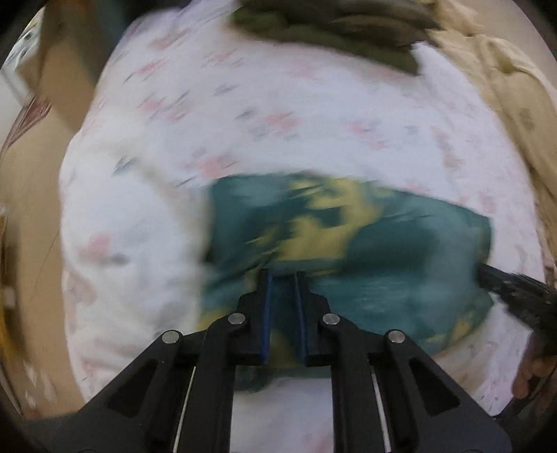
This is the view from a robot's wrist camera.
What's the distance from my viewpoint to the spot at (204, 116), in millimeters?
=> Approximately 150 millimeters.
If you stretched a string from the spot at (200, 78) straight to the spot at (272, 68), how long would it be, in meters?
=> approx 0.075 meters
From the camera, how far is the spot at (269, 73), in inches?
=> The camera is 7.0 inches from the spot at (269, 73).
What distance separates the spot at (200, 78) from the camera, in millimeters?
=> The depth is 163 millimeters.
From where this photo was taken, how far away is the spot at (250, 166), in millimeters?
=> That's 144 millimeters.
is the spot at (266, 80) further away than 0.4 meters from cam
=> No.
